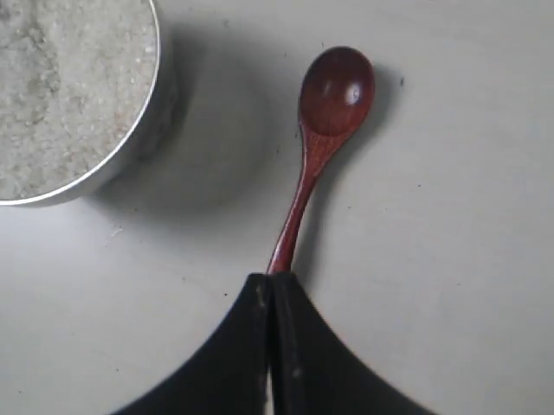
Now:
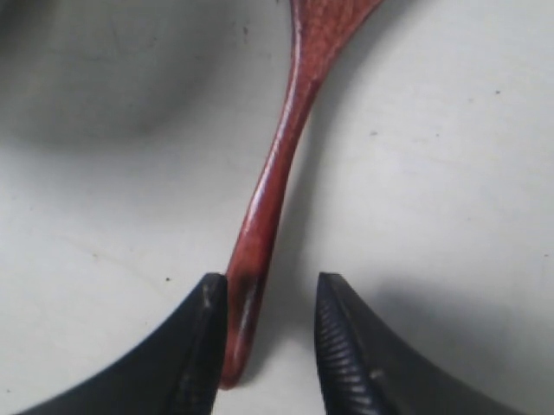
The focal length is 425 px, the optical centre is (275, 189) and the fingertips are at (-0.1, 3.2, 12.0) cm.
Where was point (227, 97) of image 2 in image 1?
[266, 186]
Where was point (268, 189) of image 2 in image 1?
[287, 236]
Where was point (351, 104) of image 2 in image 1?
[336, 191]
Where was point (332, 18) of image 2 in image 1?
[323, 146]
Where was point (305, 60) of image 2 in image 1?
[309, 166]
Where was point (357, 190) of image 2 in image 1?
[340, 242]
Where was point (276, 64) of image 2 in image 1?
[293, 168]
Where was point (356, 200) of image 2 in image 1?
[339, 248]
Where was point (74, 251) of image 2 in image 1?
[173, 275]
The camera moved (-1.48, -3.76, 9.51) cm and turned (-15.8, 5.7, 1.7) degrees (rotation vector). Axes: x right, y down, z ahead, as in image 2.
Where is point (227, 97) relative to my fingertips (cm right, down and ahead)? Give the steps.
Same point in image 1: (266, 186)
Lens distortion: small
Corrected for the turn = (266, 186) rotated by (15.8, -5.7, -1.7) degrees = (220, 66)
Disparity in y = 66 - 97 = -31 px
Pixels from centre = 66 - 189 = -123 px
Depth = (focal length · move down - pixels from centre · move ahead) / disparity = (425 · (-3.76) - (-123) · 9.51) / (-31) = (-1598 - (-1169.73)) / (-31) = -428.27 / (-31) = 13.8 cm
Right of the camera = (x - centre x) · depth / focal length = (227 - 275) · 13.8 / 425 = -1.6 cm
Down from the camera = (y - centre y) · depth / focal length = (97 - 189) · 13.8 / 425 = -3.0 cm
From the fingertips = (right, down, depth) - fingertips = (-1.6, -3.0, 13.8) - (-0.1, 3.2, 12.0) = (-1.5, -6.2, 1.8) cm
Would closing now pinch that exact spot? no
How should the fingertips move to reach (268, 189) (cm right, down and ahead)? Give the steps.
Same point in image 1: (287, 236)
Lens distortion: small
Corrected for the turn = (287, 236) rotated by (15.8, -5.7, -1.7) degrees = (244, 118)
Disparity in y = 118 - 189 = -71 px
Pixels from centre = 118 - 189 = -71 px
Depth = (focal length · move down - pixels from centre · move ahead) / disparity = (425 · (-3.76) - (-71) · 9.51) / (-71) = (-1598 - (-675.21)) / (-71) = -922.79 / (-71) = 13.0 cm
Right of the camera = (x - centre x) · depth / focal length = (268 - 275) · 13.0 / 425 = -0.2 cm
Down from the camera = (y - centre y) · depth / focal length = (189 - 189) · 13.0 / 425 = 0.0 cm
From the fingertips = (right, down, depth) - fingertips = (-0.2, 0.0, 13.0) - (-0.1, 3.2, 12.0) = (-0.1, -3.2, 1.0) cm
Would closing now pinch that exact spot? no
